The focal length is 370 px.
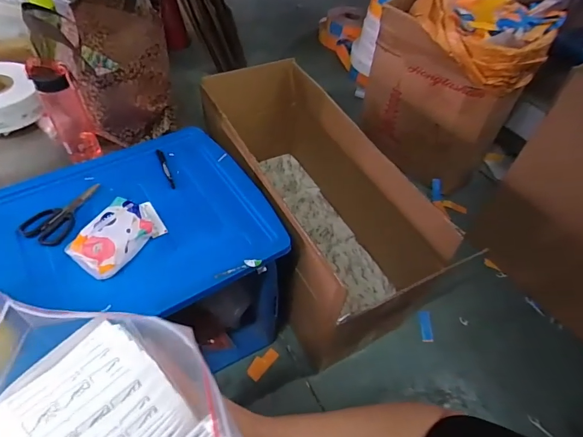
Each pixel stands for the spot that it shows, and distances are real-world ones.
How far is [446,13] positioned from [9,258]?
51.07 inches

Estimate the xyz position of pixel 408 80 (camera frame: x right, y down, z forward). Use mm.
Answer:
(429, -508, 1373)

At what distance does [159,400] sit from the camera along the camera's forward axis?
0.236m

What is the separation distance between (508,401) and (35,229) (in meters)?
1.229

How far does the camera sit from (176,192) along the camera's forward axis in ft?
2.647

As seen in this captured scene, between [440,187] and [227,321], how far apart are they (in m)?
1.032

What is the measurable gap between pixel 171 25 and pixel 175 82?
285 millimetres

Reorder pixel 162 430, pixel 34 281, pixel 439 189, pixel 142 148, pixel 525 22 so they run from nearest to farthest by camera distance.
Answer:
pixel 162 430
pixel 34 281
pixel 142 148
pixel 525 22
pixel 439 189

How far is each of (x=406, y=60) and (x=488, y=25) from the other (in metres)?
0.274

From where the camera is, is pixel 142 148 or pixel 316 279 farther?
pixel 142 148

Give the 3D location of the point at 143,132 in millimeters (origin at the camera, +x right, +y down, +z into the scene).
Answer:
(-357, -207, 902)

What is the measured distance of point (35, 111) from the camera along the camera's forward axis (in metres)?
0.904

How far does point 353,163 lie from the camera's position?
112.6cm

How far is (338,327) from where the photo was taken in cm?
80.2

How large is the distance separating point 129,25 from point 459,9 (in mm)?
997

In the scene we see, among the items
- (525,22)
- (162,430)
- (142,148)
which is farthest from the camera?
(525,22)

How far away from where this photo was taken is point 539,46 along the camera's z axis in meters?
1.173

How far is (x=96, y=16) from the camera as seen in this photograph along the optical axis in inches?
36.33

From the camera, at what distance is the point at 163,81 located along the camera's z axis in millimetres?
917

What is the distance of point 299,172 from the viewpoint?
1.380 metres

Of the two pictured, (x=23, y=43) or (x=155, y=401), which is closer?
(x=155, y=401)

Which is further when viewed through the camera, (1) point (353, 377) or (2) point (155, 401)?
(1) point (353, 377)

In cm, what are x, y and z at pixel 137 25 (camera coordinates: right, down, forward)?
(-39.2, -49.2, 95.4)
